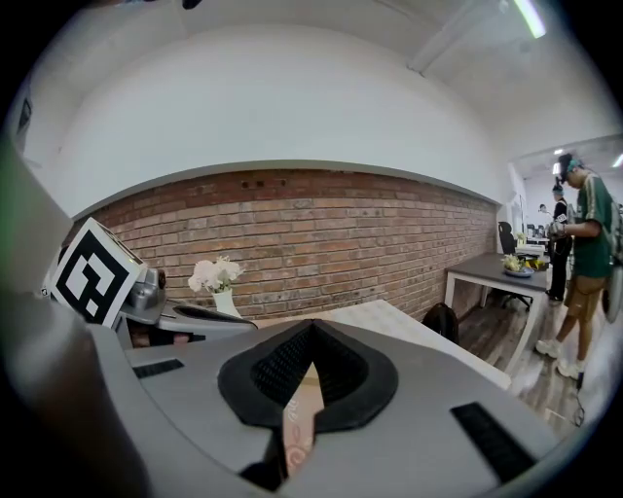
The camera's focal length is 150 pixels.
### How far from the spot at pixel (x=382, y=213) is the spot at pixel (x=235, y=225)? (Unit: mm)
837 millimetres

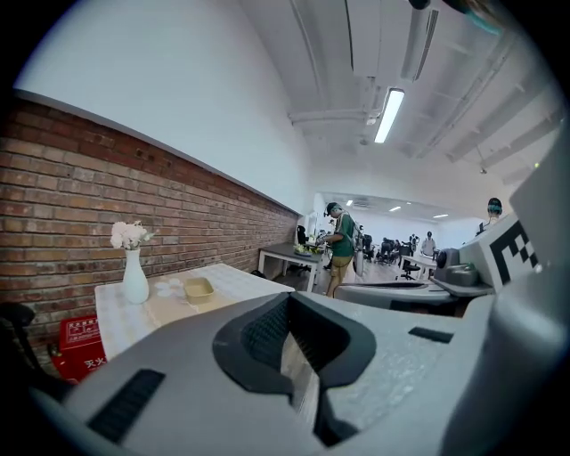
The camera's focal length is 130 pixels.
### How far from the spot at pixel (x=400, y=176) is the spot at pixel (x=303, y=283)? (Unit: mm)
3415 millimetres

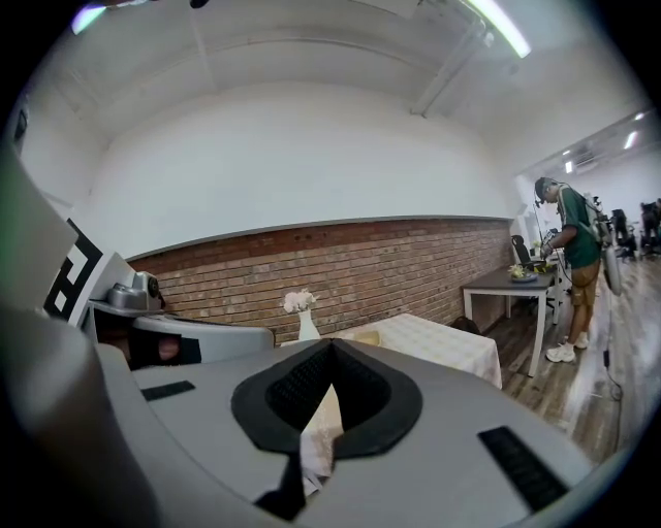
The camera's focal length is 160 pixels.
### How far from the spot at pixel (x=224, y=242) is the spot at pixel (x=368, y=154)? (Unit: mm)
1273 millimetres

